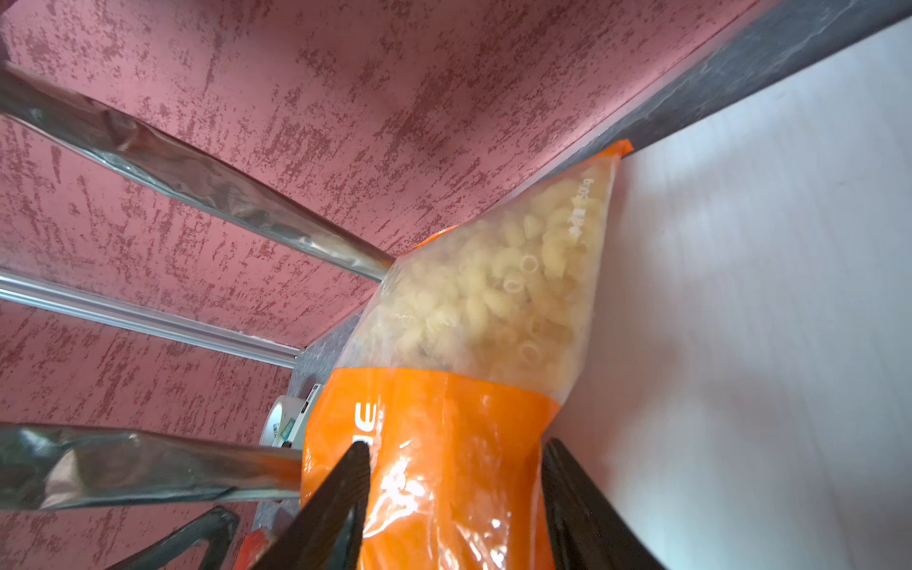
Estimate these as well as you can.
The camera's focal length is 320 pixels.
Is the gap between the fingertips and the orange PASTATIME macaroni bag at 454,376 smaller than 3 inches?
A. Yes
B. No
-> A
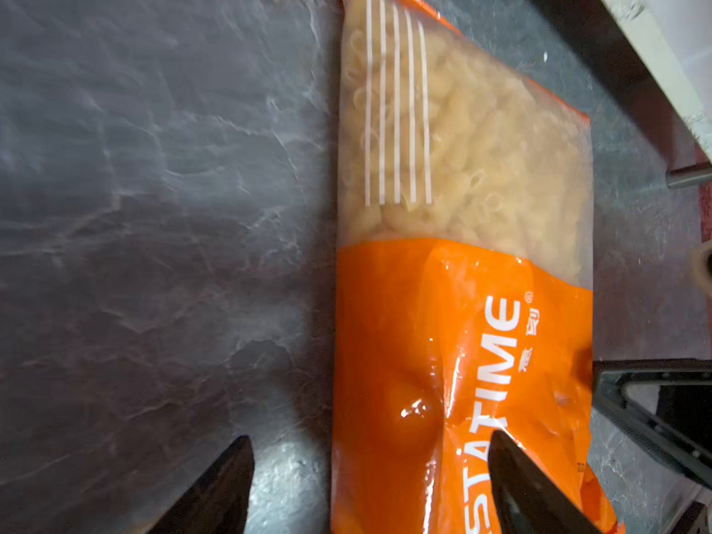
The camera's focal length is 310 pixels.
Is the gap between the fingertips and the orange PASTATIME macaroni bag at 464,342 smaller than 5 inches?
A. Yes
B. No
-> A
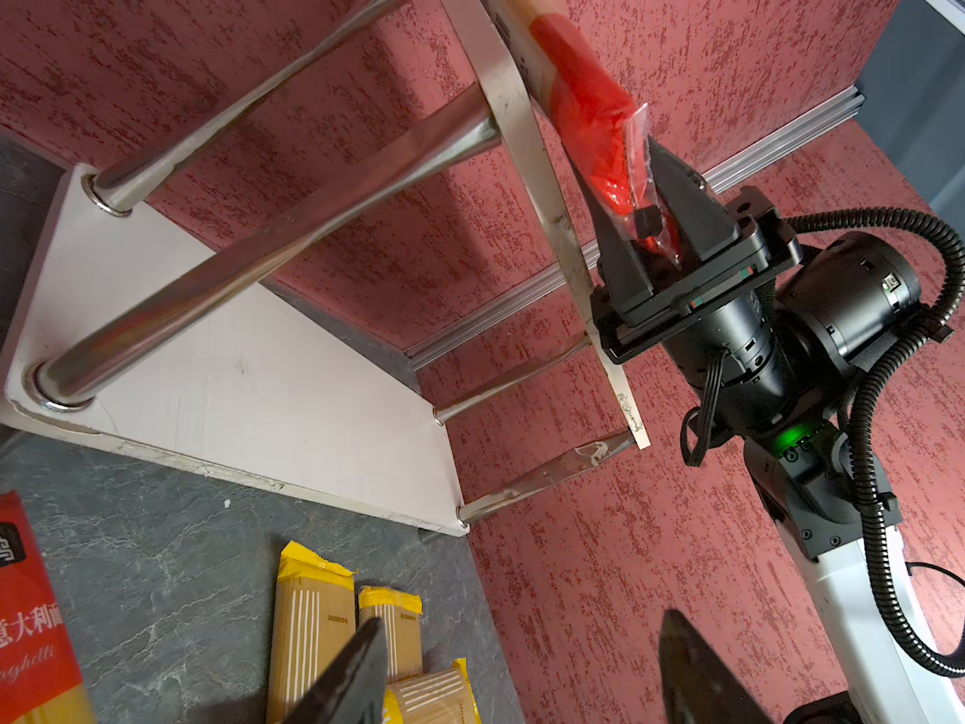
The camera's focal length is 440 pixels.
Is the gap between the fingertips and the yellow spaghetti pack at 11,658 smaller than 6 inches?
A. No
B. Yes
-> A
